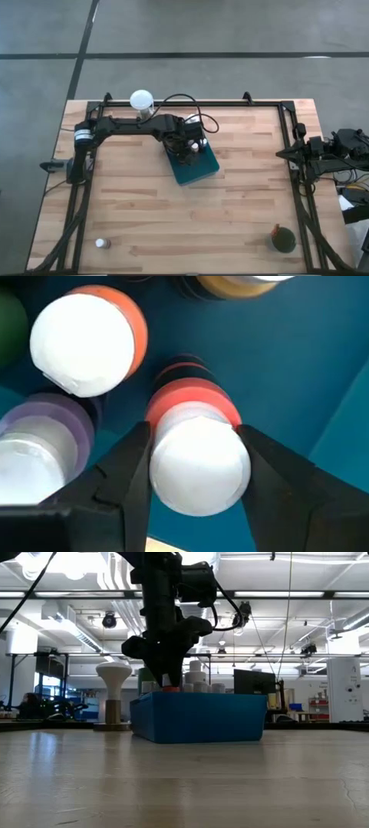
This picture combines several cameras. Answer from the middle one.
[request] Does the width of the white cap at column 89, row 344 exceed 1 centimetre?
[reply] yes
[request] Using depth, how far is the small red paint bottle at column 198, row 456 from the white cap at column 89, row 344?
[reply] about 4.1 centimetres
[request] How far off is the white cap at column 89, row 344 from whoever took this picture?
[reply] about 8.4 centimetres
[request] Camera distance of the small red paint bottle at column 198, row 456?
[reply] about 8.8 centimetres
